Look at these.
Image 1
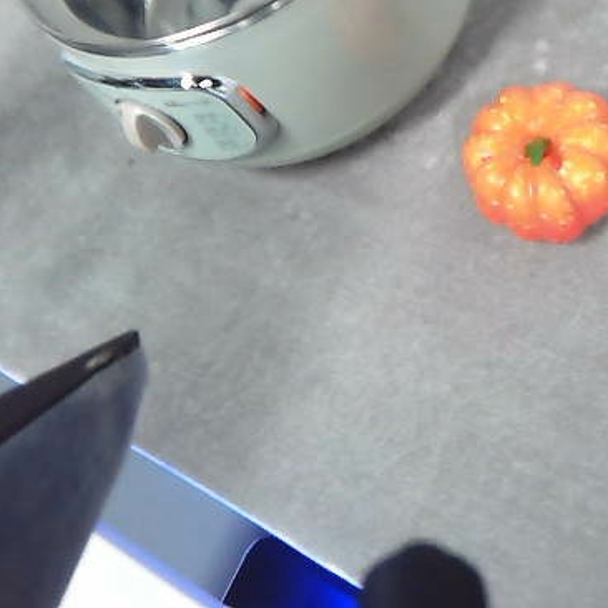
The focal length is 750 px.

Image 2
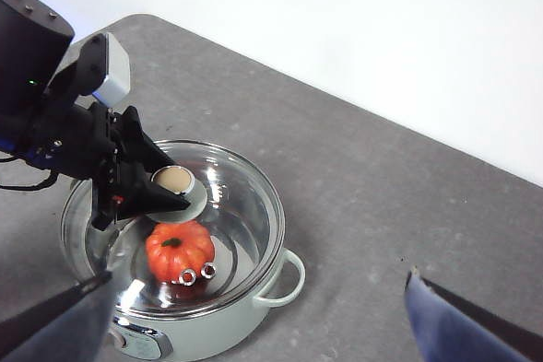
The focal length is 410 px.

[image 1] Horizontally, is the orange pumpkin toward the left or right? right
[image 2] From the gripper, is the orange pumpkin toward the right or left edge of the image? left
